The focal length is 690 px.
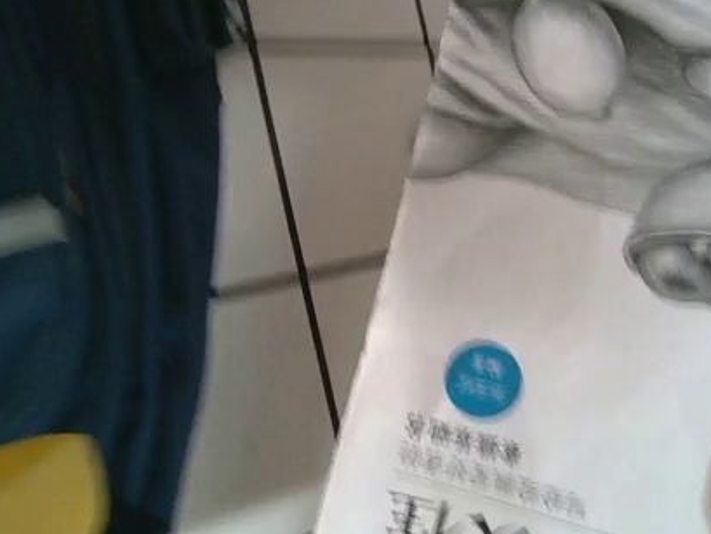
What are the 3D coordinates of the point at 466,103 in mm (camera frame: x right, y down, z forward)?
(26, -38, 157)

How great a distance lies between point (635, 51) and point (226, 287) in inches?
6.82

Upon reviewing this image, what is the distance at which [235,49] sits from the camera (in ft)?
0.931

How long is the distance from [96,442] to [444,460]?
0.097m

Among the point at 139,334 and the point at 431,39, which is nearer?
the point at 139,334

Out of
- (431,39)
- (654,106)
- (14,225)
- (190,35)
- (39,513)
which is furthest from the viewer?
(431,39)

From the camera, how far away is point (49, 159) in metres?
0.191

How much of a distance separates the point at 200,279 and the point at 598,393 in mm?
126

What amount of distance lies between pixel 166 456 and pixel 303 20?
19.5 centimetres

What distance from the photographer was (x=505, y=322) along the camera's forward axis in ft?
0.511

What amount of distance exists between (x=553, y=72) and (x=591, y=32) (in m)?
0.013

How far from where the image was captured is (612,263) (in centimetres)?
15.3

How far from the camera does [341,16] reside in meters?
0.315

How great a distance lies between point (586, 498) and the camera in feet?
0.501

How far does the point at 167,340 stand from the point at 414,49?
202 mm

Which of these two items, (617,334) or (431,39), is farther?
(431,39)

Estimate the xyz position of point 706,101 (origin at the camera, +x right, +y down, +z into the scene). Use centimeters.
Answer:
(8.0, -3.7, 14.9)

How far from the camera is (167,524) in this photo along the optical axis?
0.677ft

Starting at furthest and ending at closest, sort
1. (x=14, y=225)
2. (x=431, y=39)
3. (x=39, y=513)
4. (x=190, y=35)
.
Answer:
(x=431, y=39)
(x=190, y=35)
(x=14, y=225)
(x=39, y=513)

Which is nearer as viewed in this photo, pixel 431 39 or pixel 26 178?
pixel 26 178

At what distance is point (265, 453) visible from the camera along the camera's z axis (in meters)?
0.269

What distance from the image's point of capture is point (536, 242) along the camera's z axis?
6.12 inches

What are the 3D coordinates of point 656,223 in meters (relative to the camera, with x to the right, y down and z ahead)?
(0.068, -0.010, 0.151)
